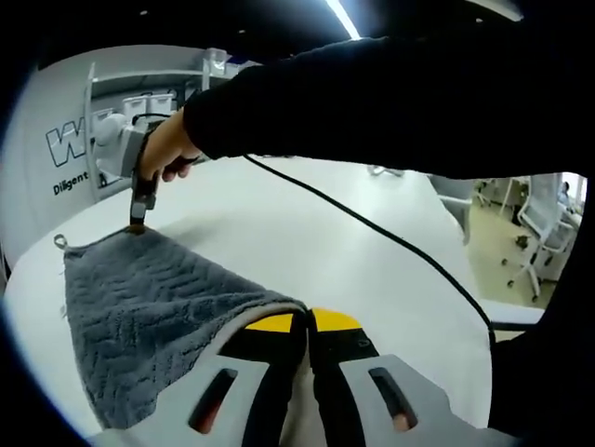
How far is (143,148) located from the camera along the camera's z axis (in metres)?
0.166

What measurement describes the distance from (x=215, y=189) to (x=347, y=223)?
358mm

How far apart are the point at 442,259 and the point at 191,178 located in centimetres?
77.0

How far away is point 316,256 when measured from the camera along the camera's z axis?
21.4 centimetres

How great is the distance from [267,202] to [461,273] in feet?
1.093

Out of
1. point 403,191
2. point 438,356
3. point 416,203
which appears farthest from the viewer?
point 403,191

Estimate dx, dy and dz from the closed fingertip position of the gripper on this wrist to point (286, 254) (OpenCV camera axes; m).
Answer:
(-0.013, -0.015, 0.094)

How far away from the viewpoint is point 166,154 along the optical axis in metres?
0.171

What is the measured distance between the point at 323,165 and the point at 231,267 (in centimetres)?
61.9

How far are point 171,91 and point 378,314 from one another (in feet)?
10.006

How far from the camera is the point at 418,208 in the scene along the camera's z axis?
0.333m

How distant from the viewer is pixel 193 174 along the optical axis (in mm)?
713

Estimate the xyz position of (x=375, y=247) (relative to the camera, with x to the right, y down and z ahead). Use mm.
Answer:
(89, 29, 224)

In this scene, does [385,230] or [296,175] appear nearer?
[385,230]

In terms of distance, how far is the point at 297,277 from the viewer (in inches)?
7.26

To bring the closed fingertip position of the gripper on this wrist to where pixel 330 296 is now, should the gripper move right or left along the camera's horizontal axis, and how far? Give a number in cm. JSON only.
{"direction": "right", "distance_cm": 2.8}

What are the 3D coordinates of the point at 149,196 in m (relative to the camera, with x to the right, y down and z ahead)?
(-0.198, -0.034, 0.200)

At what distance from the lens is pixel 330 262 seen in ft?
0.667

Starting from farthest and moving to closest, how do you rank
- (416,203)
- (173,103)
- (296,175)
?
1. (173,103)
2. (296,175)
3. (416,203)

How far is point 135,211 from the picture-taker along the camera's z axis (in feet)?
0.628

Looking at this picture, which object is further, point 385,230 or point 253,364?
point 385,230

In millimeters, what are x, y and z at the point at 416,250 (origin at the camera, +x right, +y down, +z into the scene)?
(144, 33, 213)

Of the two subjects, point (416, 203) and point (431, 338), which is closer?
point (431, 338)

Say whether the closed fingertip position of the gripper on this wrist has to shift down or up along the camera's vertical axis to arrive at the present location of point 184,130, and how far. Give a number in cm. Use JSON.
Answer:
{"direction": "up", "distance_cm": 14.5}

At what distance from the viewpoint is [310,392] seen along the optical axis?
85 mm

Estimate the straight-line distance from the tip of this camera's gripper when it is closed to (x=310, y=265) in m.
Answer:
0.076

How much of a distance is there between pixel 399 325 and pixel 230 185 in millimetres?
492
